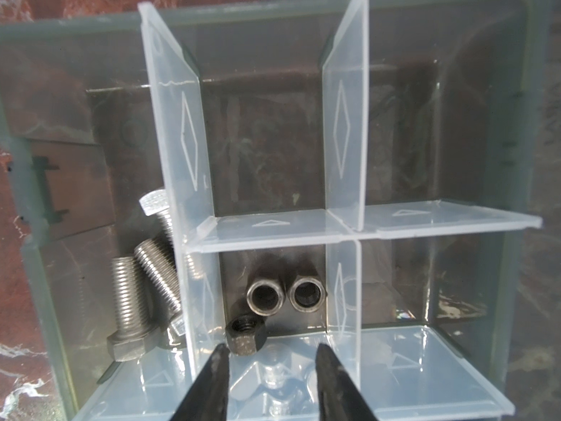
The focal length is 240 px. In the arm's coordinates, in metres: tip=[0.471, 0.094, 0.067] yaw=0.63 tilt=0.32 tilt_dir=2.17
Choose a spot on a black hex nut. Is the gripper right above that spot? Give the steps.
Black hex nut: pixel (245, 335)
Spot straight below the gripper: (272, 303)
Offset right in the image ≈ -0.015 m
Offset up in the image ≈ -0.015 m
Image right, in the arm's axes = (cos(yaw), sin(yaw)) = (cos(0.63), sin(0.63)) = (0.808, 0.589)
Image up, in the arm's axes = (-sin(yaw), cos(yaw)) = (-0.589, 0.808)
Move = offset right · image right + offset up · image up = -0.015 · (0.808, 0.589) + (-0.015) · (-0.589, 0.808) = (-0.003, -0.021) m
Target = tip + move = (0.471, 0.094) + (-0.003, -0.021) = (0.468, 0.073) m
Length of the move = √((-0.003)² + (-0.021)²) = 0.021 m
Lined up (within 0.02 m)? 0.021 ≥ 0.02, so no
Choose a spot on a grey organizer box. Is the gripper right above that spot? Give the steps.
Grey organizer box: pixel (34, 261)
Spot straight below the gripper: (272, 303)
Offset right in the image ≈ -0.096 m
Offset up in the image ≈ 0.033 m
Image right, in the arm's axes = (cos(yaw), sin(yaw)) = (cos(0.63), sin(0.63)) = (0.808, 0.589)
Image up, in the arm's axes = (-sin(yaw), cos(yaw)) = (-0.589, 0.808)
Move = offset right · image right + offset up · image up = -0.096 · (0.808, 0.589) + 0.033 · (-0.589, 0.808) = (-0.097, -0.030) m
Target = tip + move = (0.471, 0.094) + (-0.097, -0.030) = (0.374, 0.064) m
Length of the move = √((-0.097)² + (-0.030)²) = 0.102 m
Lined up (within 0.02 m)? 0.102 ≥ 0.02, so no
